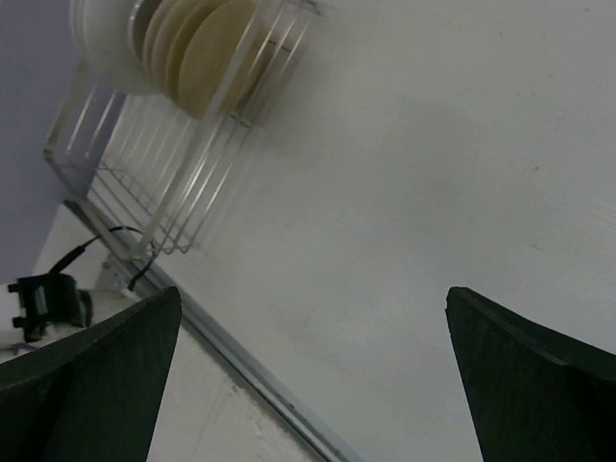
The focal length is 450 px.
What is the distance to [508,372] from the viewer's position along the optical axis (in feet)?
0.331

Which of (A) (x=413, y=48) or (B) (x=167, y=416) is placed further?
(B) (x=167, y=416)

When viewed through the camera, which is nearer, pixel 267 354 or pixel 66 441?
pixel 66 441

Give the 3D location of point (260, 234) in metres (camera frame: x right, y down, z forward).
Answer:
(-0.060, 0.004, 0.570)

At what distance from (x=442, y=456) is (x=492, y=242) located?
8.05 inches

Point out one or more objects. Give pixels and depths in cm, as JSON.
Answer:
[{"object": "tan plates", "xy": [204, 49], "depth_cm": 47.5}, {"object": "rack", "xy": [176, 191], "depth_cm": 67.1}]

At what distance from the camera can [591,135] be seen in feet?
1.219

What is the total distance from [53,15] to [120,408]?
0.778m

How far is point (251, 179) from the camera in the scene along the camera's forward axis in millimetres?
590

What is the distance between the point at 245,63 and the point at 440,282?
13.45 inches

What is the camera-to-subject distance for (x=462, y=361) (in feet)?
0.436

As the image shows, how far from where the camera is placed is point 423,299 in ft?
1.443

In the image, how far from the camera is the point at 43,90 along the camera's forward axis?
2.392 feet

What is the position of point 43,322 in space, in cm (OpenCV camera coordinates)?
(-32.0, 11.1, 54.2)

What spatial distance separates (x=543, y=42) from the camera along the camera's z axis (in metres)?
0.402

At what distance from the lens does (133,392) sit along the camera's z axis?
11.1 cm

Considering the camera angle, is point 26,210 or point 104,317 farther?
point 26,210

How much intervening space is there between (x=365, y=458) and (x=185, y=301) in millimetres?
322
